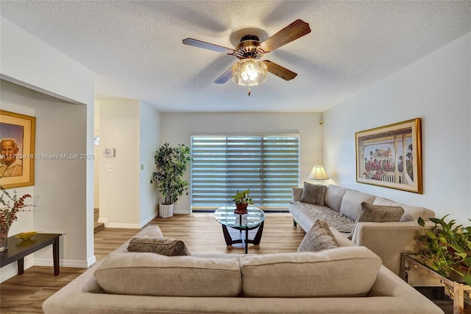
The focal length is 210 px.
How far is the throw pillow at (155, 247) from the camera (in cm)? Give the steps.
Edges: (128, 243), (188, 249)
Actual span ≈ 36.0 cm
Apparent span = √((188 − 128)² + (249 − 243)²) = 60 px
Depth = focal length × actual span / apparent span = 210 × 36.0 / 60 = 126.0 cm
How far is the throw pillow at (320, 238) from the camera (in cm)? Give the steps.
Edges: (298, 246), (338, 246)
Actual span ≈ 28.3 cm
Apparent span = 338 − 298 = 40 px
Depth = focal length × actual span / apparent span = 210 × 28.3 / 40 = 148.6 cm
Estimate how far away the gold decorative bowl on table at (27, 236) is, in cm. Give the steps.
Edges: (15, 236), (37, 233)
Actual span ≈ 24.5 cm
Apparent span = √((37 − 15)² + (236 − 233)²) = 22 px
Depth = focal length × actual span / apparent span = 210 × 24.5 / 22 = 233.9 cm
